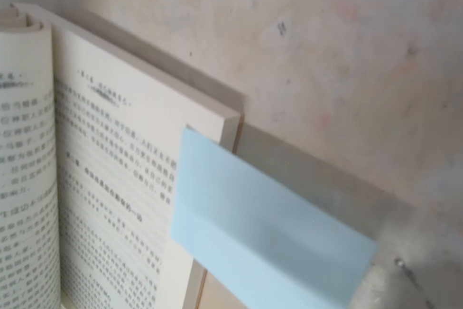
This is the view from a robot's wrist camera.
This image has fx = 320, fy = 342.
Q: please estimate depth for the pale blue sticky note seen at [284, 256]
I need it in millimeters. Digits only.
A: 112
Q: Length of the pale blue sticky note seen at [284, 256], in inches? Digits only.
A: 2.9
